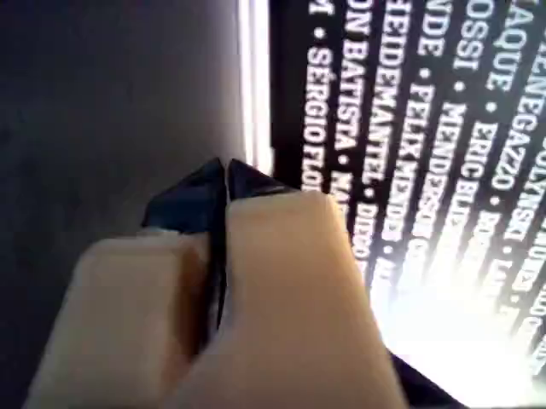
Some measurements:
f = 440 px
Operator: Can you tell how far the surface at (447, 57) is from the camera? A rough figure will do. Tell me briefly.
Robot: I'd estimate 508 mm.
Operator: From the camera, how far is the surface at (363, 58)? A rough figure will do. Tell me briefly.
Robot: Approximately 535 mm.
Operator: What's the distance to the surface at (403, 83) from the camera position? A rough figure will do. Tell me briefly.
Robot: It's roughly 539 mm from the lens.
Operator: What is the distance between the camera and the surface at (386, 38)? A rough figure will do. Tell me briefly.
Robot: The surface at (386, 38) sits about 514 mm away.
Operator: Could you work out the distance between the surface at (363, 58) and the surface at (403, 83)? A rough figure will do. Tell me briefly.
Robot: My estimate is 59 mm.
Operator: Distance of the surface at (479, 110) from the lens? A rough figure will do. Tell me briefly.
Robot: 533 mm.
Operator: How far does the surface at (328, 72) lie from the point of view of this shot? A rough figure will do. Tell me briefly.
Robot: Estimated at 557 mm.
